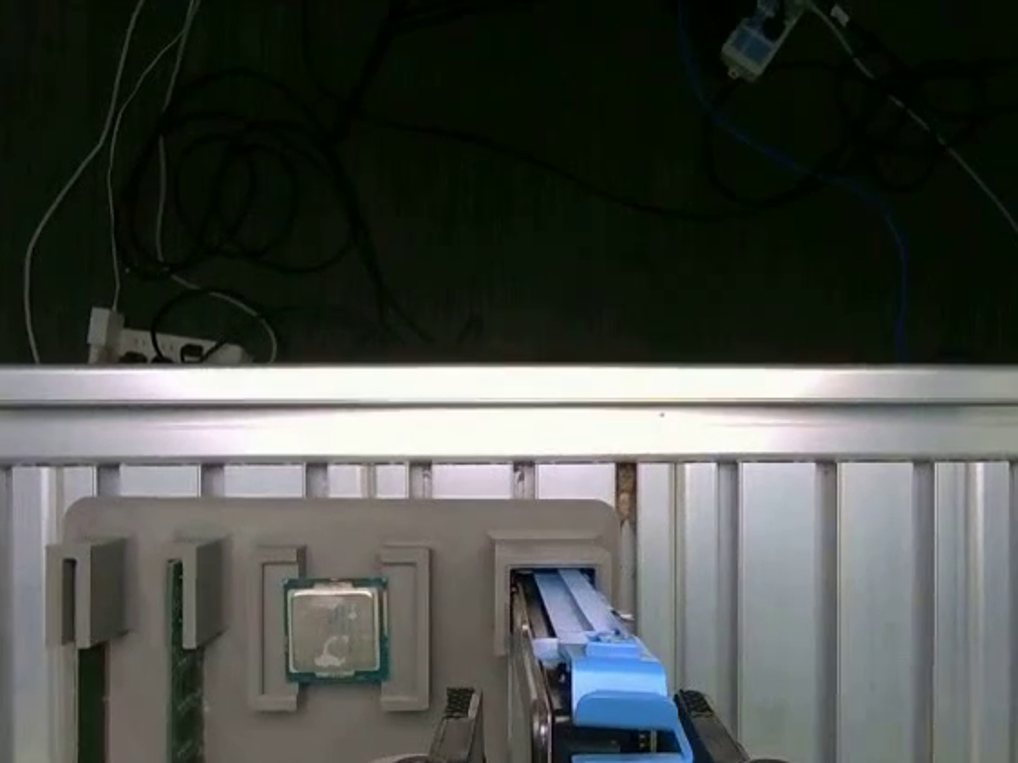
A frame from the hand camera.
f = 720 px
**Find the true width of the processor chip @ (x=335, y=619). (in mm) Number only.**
35

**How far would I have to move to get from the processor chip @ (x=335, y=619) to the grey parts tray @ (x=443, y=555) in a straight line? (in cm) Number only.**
4.4

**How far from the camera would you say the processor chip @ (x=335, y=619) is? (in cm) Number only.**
25.3

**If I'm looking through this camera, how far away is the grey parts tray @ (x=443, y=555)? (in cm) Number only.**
26.5

